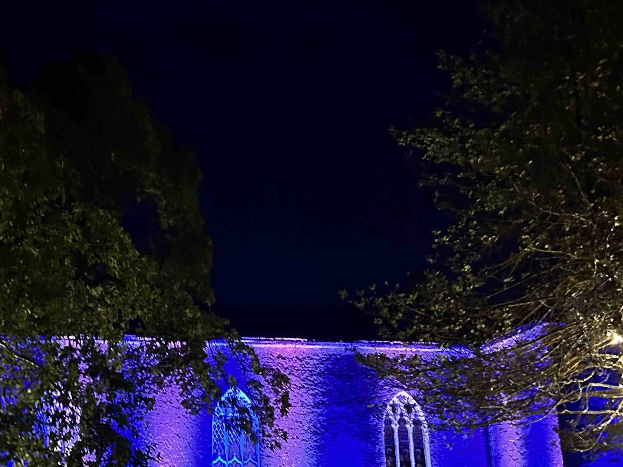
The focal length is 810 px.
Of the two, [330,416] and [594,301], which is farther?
[330,416]

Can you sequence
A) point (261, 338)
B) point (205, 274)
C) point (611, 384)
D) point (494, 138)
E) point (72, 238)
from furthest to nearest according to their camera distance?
point (261, 338) → point (611, 384) → point (205, 274) → point (494, 138) → point (72, 238)

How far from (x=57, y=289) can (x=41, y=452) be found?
6.52ft

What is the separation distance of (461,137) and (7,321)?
658cm

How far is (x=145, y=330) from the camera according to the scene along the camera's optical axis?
1120cm

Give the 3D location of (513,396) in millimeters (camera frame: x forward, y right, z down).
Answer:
(14370, 3419, 2811)

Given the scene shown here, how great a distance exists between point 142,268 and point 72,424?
2.18 metres

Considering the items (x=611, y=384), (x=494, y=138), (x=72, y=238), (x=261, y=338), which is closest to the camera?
(x=72, y=238)

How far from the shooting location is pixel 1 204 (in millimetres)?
8958

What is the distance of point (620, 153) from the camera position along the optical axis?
35.8 ft

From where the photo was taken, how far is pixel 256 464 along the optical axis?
861 inches

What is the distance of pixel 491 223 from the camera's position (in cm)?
1117

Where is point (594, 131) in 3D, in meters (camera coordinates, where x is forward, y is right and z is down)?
(11.02, 3.57, -1.29)

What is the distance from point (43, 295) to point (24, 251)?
580 mm

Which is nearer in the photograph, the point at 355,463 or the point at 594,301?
the point at 594,301

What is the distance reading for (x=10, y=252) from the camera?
368 inches

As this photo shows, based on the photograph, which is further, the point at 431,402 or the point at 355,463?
the point at 355,463

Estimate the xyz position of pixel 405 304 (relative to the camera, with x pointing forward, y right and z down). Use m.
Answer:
(11.47, 1.28, 0.99)

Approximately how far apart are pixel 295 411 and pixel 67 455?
1358cm

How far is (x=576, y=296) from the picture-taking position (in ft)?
33.7

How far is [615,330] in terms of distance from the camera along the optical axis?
415 inches

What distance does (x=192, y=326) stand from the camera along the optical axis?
11027mm

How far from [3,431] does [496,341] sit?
690 centimetres
